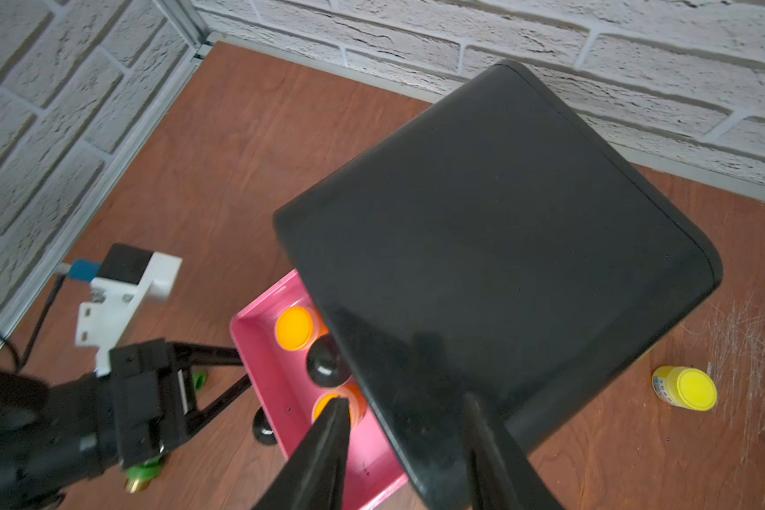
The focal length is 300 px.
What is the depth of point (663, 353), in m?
0.308
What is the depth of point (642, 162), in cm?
37.7
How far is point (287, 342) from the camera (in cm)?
24.1
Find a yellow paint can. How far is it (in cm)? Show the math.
Position in the image: (685, 389)
Endpoints: (681, 407), (687, 367)
Apparent span = √((687 - 681)² + (407 - 367)²) = 40 px
Physical span ≈ 3.5 cm
Depth = focal length × physical span / apparent span = 300 × 3.5 / 40 = 26.2 cm
